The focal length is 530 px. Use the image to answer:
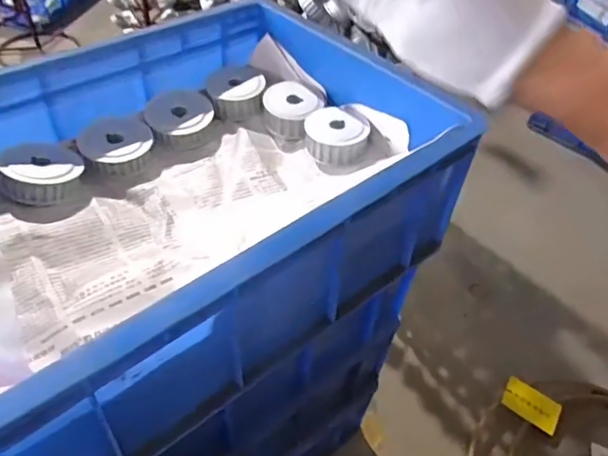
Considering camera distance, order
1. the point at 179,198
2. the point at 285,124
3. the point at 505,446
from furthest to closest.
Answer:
the point at 505,446
the point at 285,124
the point at 179,198

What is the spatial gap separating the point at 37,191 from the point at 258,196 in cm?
17.8

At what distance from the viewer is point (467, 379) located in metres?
0.90

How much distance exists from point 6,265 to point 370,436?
24.38 inches

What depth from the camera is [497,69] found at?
10.75 inches

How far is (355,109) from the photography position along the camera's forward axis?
1.678 feet

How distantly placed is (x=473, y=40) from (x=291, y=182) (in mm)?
232

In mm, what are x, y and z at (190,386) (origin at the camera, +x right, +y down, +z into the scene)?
(-87, 121, 408)

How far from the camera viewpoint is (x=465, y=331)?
3.305 feet

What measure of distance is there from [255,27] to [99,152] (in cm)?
21.2

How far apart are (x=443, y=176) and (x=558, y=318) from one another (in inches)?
27.81

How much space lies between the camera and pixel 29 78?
0.44 m

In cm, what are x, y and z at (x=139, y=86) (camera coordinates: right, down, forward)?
(-15.8, -13.6, 51.2)

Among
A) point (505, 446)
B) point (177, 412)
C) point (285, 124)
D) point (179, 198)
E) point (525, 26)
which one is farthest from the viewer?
point (505, 446)

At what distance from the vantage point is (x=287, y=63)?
556 mm

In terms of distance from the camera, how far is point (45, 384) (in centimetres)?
25.6

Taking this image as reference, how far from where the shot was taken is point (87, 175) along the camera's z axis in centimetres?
46.1

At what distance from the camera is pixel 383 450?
0.81m

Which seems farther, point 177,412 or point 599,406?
point 599,406

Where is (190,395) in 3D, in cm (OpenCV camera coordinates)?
(-8.6, 12.8, 40.7)

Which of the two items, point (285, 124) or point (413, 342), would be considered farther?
point (413, 342)

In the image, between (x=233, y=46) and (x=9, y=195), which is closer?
(x=9, y=195)

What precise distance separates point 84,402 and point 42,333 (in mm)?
91
